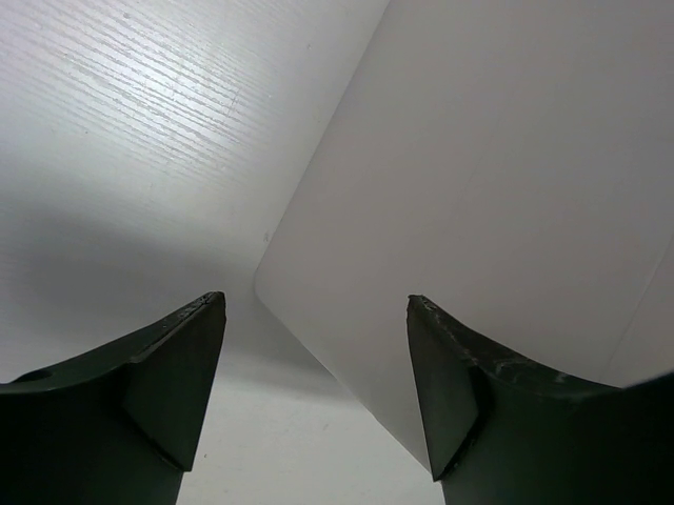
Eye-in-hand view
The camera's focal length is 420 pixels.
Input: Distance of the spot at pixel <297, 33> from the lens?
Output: 10.9 in.
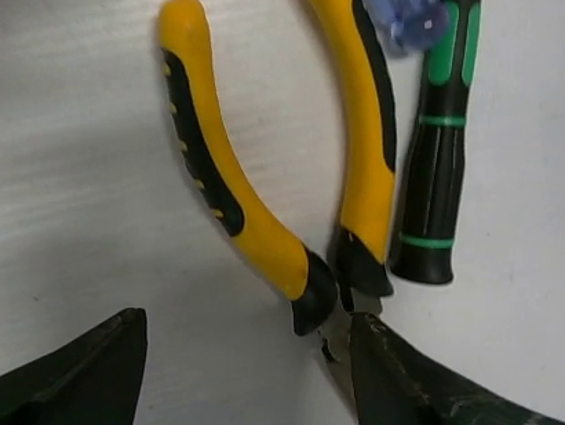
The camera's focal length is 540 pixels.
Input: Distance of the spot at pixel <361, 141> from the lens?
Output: 5.9 in.
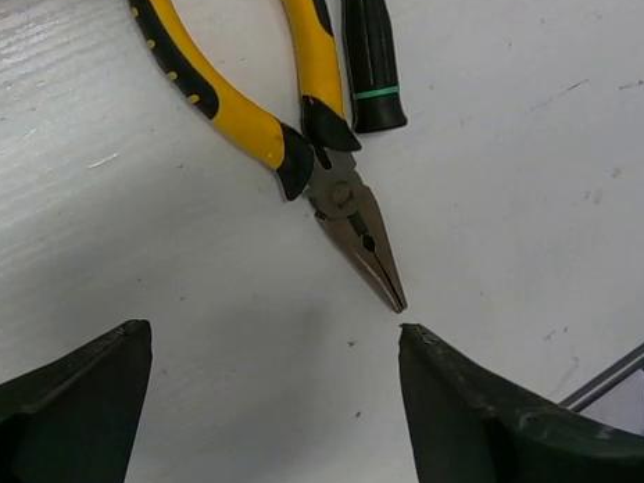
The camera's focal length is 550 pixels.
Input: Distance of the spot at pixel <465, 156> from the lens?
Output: 9.2 in.
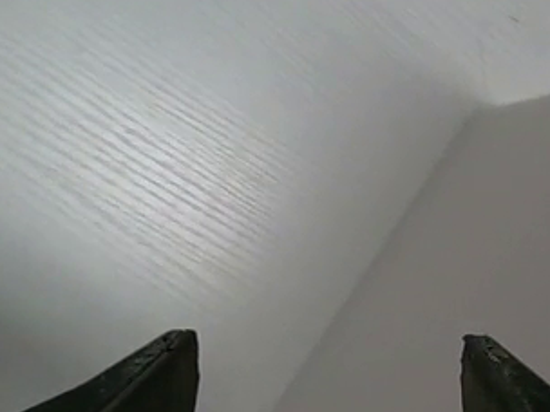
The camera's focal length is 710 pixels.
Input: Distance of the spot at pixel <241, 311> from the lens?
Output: 14.4 in.
